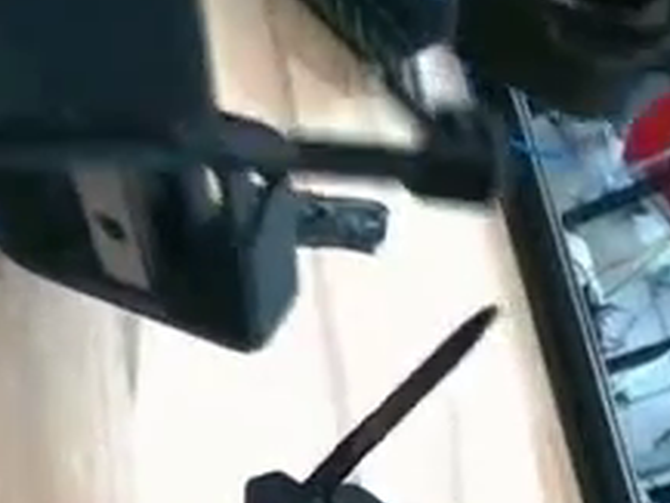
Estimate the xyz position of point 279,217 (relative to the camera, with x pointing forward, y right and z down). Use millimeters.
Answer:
(155, -9, -5)

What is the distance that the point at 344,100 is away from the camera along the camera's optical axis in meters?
0.371

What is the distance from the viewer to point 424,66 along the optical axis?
0.460 metres

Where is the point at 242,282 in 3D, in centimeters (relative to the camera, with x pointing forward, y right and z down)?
(15.3, -1.4, 0.5)

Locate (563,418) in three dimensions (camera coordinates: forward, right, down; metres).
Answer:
(0.446, 0.100, 0.074)

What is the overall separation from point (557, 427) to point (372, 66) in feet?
0.567

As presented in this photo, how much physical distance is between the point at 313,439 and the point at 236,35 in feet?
0.435

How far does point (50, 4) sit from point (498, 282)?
36.2 cm

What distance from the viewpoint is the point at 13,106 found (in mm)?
107

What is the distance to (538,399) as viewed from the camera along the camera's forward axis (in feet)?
1.421

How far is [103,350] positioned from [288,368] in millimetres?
72

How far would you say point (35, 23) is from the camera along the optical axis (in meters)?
0.104

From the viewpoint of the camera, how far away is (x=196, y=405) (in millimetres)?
219

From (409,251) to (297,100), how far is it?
0.237 feet

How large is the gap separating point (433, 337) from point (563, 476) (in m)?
0.109

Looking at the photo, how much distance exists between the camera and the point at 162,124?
0.125m

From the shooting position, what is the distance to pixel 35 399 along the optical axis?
0.177 metres

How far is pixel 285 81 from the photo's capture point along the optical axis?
334mm
